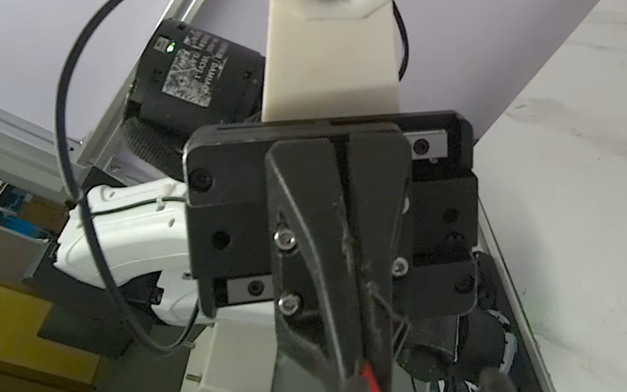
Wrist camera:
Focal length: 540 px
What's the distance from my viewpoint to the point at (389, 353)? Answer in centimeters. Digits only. 12.8
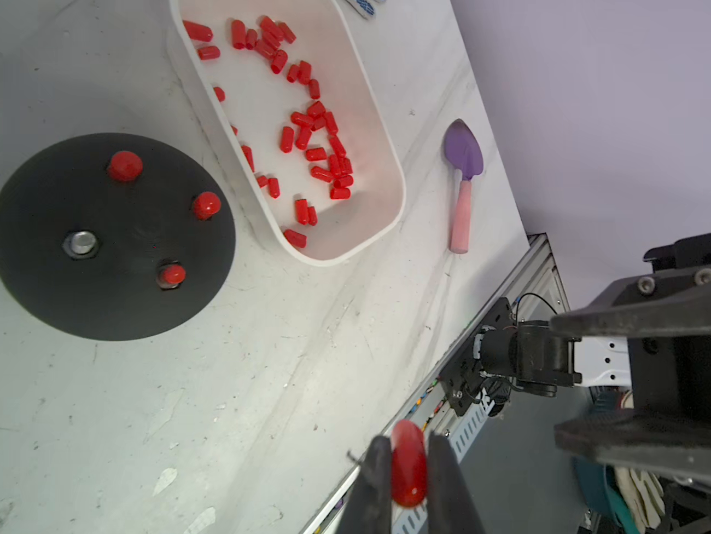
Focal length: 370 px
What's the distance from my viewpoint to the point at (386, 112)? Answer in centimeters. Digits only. 48.2
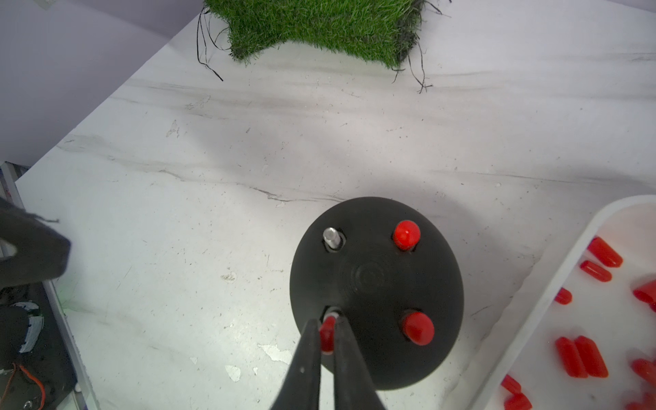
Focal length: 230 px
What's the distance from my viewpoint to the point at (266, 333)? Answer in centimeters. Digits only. 23.0
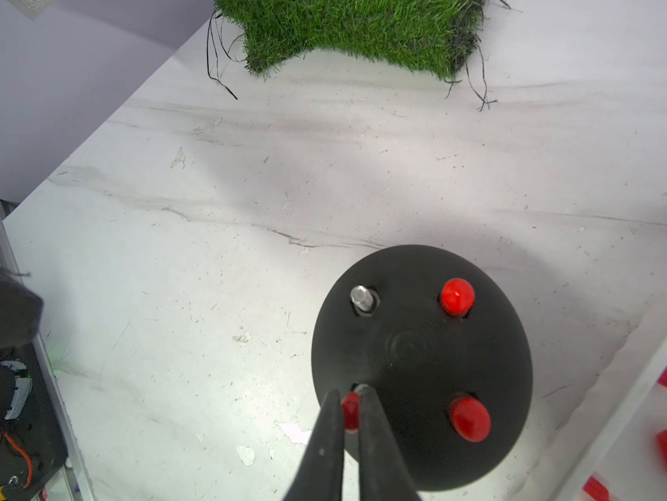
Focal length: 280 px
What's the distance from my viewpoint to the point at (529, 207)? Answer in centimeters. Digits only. 22.8
